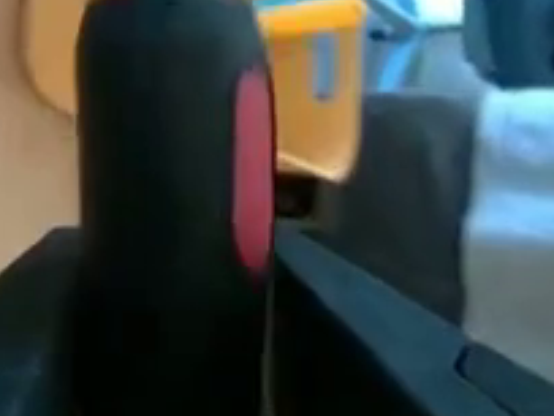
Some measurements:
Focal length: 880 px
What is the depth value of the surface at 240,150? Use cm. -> About 9.1 cm
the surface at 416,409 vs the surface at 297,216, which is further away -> The surface at 297,216
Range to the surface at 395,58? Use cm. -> About 305.9 cm
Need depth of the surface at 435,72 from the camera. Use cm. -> About 312.6 cm
